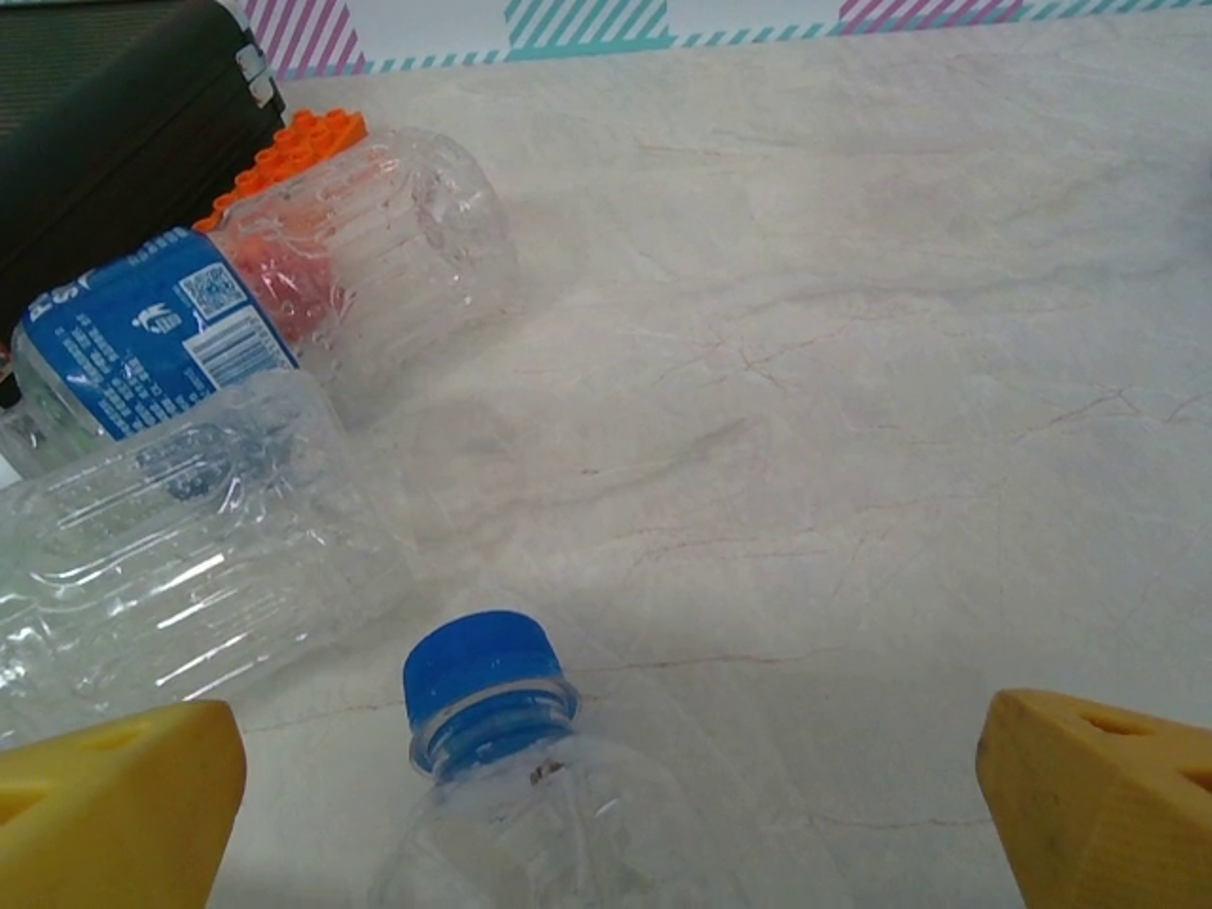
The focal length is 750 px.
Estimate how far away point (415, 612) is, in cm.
18.5
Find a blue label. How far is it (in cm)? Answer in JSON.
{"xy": [158, 330], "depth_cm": 17.6}
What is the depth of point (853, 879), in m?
0.137
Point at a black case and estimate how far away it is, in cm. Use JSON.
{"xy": [133, 131], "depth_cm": 26.3}
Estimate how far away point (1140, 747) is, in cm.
7.3
